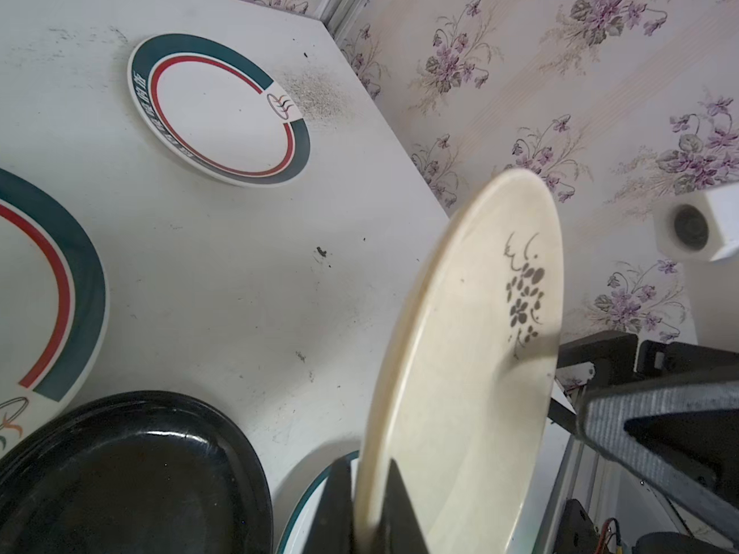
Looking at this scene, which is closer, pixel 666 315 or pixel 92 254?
pixel 92 254

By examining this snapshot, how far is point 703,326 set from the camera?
19.1 cm

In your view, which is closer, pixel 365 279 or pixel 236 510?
pixel 236 510

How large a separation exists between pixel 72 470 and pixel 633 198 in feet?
2.110

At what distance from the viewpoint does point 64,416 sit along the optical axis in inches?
7.66

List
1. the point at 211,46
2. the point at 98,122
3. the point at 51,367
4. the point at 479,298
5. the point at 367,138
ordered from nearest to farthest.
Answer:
the point at 479,298
the point at 51,367
the point at 98,122
the point at 211,46
the point at 367,138

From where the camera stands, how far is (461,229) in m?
0.094

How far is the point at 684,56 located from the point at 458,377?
546 mm

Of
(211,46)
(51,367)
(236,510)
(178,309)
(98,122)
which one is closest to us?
(51,367)

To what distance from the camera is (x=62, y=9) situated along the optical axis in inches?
12.86

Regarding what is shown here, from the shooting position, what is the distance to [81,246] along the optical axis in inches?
9.50

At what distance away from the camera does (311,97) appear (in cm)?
50.5

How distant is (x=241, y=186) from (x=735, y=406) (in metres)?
0.361

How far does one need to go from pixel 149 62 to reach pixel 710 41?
0.612 m

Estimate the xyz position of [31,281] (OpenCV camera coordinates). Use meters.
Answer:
(-0.201, 0.002, 0.224)

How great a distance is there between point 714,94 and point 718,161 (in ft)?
0.246

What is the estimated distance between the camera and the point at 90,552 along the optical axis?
0.636ft

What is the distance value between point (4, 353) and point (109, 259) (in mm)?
78

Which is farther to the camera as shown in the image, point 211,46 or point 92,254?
point 211,46

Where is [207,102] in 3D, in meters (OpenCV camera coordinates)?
(-0.164, -0.165, 0.378)

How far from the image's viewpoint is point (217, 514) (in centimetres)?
23.4

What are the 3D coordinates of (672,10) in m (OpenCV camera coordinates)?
(0.361, -0.297, 0.447)

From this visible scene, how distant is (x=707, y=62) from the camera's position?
444 mm
